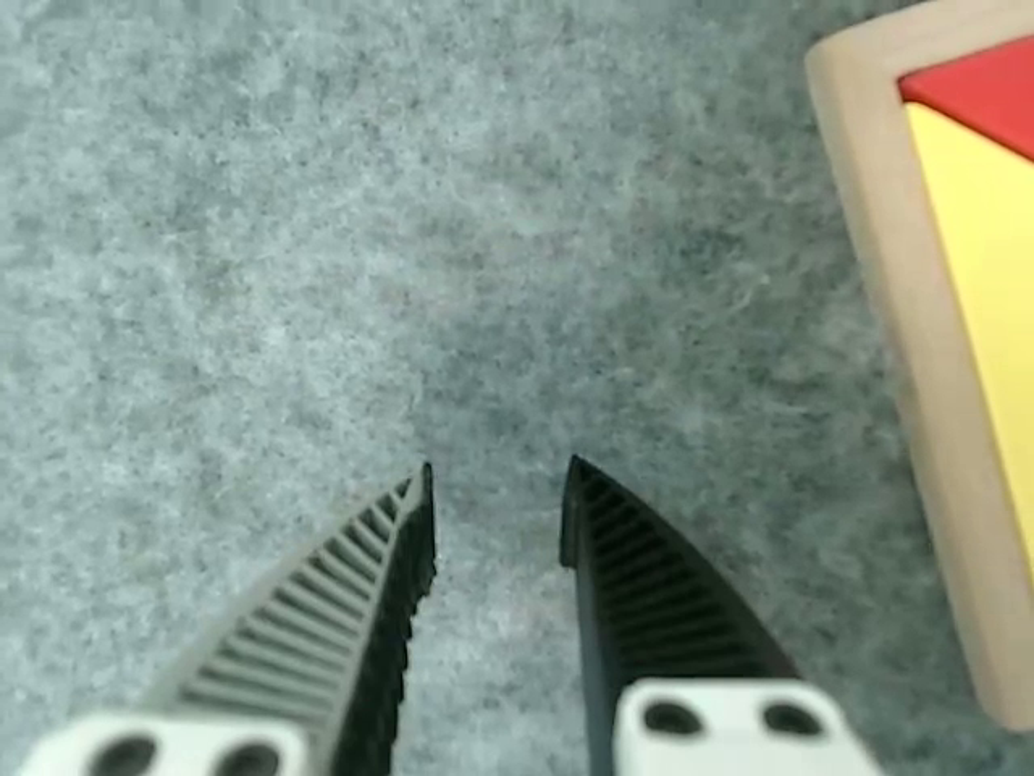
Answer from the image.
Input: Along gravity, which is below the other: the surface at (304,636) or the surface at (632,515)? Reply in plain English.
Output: It's the surface at (632,515).
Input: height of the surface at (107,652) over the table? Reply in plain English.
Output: Its height is 0.0cm.
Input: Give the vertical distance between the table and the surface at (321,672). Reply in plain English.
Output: It's 4.7cm up.
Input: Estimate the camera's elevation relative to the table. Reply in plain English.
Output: It's 12.3cm up.
